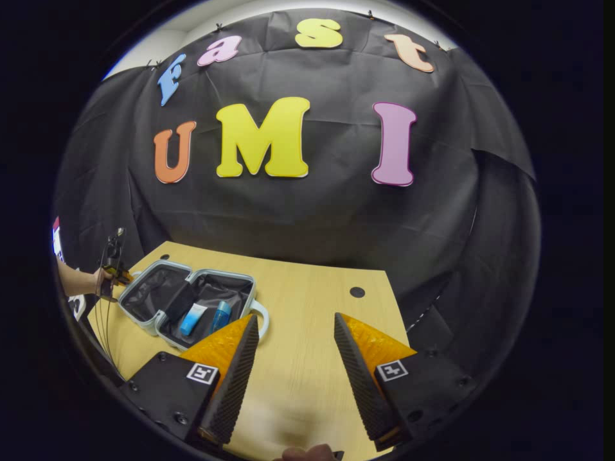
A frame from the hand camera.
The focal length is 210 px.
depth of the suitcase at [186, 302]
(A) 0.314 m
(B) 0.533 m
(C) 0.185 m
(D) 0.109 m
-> B
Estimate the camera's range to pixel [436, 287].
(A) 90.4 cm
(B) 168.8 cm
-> A
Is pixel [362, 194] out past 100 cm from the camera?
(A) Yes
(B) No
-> B
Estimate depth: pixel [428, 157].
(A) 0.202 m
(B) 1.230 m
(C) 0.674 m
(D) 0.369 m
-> C
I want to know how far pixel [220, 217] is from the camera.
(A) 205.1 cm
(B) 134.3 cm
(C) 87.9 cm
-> C
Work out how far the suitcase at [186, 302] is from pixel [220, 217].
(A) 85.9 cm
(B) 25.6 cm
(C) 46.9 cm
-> C
